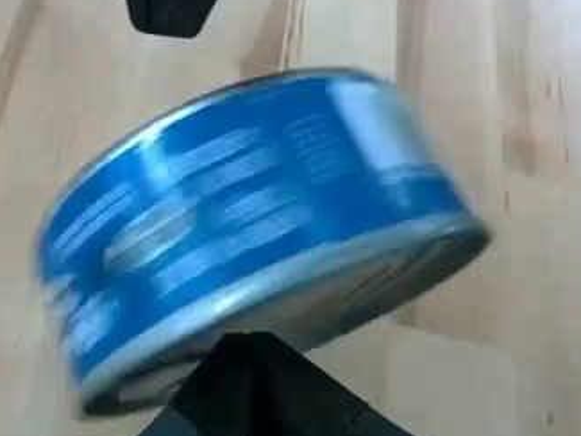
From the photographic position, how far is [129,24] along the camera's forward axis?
19.0cm

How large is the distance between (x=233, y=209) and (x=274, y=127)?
0.046 ft

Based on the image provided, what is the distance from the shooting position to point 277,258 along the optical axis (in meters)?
0.077

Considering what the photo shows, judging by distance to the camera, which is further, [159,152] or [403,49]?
[403,49]

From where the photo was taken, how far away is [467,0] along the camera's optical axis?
0.258 meters

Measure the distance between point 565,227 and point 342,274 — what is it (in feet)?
0.538

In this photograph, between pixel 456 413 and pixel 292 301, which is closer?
pixel 292 301

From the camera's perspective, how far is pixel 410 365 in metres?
0.174

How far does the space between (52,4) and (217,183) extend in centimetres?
13.8

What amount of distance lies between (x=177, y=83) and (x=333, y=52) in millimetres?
62

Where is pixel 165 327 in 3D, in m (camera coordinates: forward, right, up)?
(0.077, -0.017, -0.015)

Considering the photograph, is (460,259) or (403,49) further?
(403,49)

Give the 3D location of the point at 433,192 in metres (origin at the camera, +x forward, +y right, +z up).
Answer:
(0.091, 0.021, 0.004)

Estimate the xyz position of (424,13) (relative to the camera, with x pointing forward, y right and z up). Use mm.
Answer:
(246, 51, 80)

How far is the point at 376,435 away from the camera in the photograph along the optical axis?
66 millimetres

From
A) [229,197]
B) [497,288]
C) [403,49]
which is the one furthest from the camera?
[403,49]

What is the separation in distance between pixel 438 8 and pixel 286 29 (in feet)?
0.235

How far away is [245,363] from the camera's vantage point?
0.088 meters

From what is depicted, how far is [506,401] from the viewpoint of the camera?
181 millimetres

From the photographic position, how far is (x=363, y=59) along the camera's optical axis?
0.728ft

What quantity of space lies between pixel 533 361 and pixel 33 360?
150 mm

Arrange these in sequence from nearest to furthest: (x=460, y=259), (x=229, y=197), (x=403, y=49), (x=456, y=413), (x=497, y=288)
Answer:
(x=229, y=197) → (x=460, y=259) → (x=456, y=413) → (x=497, y=288) → (x=403, y=49)

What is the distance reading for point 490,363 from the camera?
18.5 cm
